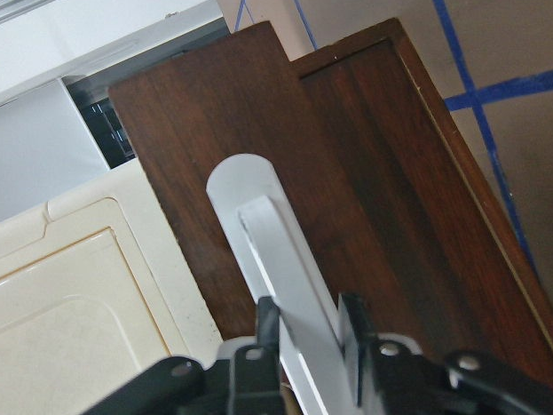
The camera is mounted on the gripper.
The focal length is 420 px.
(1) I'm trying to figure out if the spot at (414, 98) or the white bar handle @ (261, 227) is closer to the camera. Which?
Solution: the white bar handle @ (261, 227)
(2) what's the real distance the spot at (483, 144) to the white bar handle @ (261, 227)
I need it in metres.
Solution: 0.194 m
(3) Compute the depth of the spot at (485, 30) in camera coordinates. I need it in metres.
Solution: 0.228 m
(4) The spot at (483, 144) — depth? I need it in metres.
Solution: 0.274 m
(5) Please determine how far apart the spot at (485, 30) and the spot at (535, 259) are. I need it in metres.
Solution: 0.154 m
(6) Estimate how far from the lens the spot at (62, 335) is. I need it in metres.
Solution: 0.269 m
